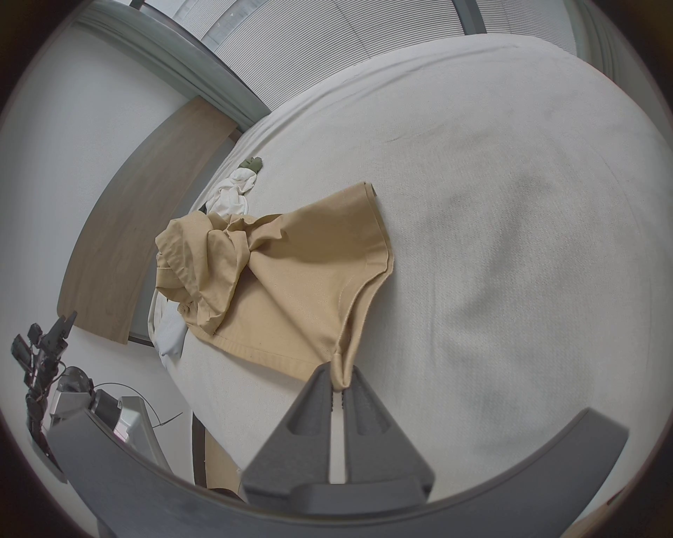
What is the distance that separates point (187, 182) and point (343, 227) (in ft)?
3.69

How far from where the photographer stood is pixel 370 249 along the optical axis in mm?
142

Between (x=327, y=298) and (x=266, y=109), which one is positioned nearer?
(x=327, y=298)

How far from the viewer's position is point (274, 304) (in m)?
0.17

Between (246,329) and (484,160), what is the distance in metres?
0.30

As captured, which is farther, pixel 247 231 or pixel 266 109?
pixel 266 109

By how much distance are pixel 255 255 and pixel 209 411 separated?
254 mm

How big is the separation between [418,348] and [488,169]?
0.17 meters

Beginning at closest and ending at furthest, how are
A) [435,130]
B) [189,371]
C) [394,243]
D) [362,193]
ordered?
[362,193] → [394,243] → [435,130] → [189,371]

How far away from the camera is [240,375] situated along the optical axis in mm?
188

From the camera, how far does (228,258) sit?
0.20m

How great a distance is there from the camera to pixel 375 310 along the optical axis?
0.454 feet

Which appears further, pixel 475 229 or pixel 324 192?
pixel 324 192

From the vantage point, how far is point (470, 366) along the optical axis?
0.09m

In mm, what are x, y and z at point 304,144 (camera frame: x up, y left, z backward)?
(271, 69, -344)

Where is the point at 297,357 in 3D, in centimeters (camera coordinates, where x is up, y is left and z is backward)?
(-6.8, 3.0, -13.1)

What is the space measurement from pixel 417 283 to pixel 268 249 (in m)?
0.15

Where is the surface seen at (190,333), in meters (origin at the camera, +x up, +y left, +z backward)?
(-0.134, 0.307, -0.309)

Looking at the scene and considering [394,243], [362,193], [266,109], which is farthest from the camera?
[266,109]

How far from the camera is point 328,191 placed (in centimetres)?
23.0

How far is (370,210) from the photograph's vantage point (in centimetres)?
13.0

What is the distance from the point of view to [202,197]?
745 mm

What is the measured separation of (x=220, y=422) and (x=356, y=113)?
56.9 cm
